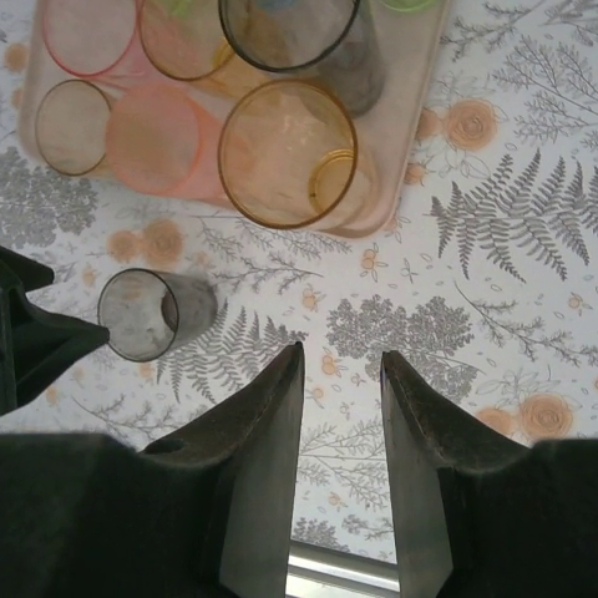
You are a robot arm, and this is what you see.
Taken left-right from the claw, the pale pink tray at pixel (412, 113) is located 5.2 centimeters right.
The forward offset of the pale pink tray at pixel (412, 113) from the gripper's fingertips along the gripper's pointing direction is 28.0 centimeters.
